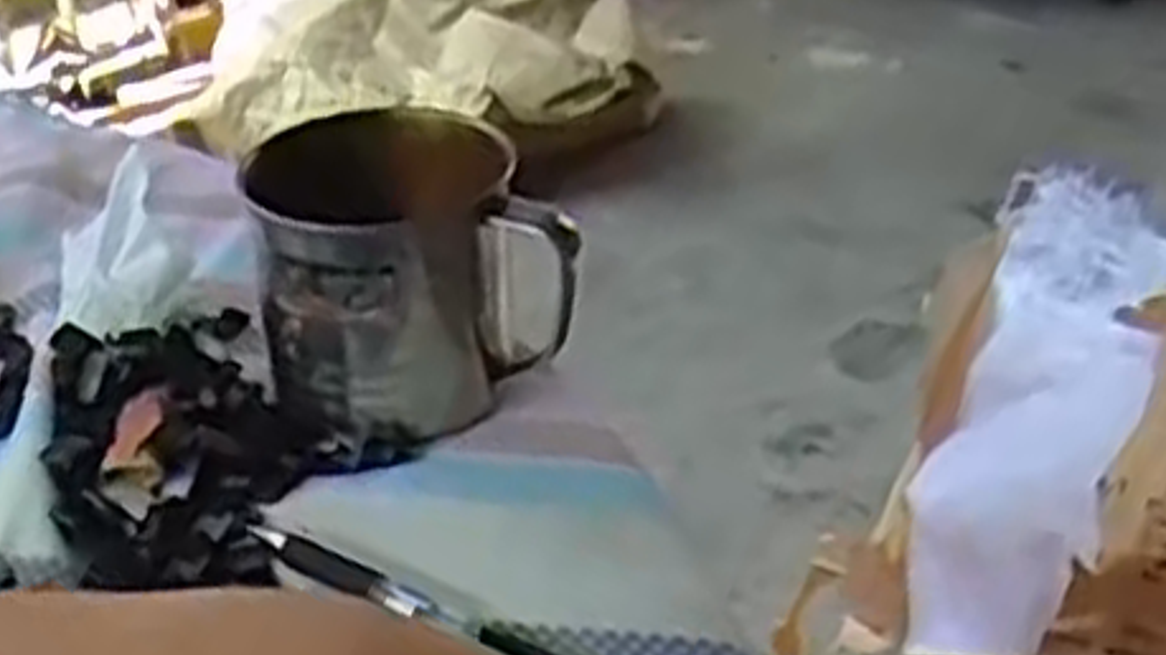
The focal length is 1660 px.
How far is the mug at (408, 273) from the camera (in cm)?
57.0
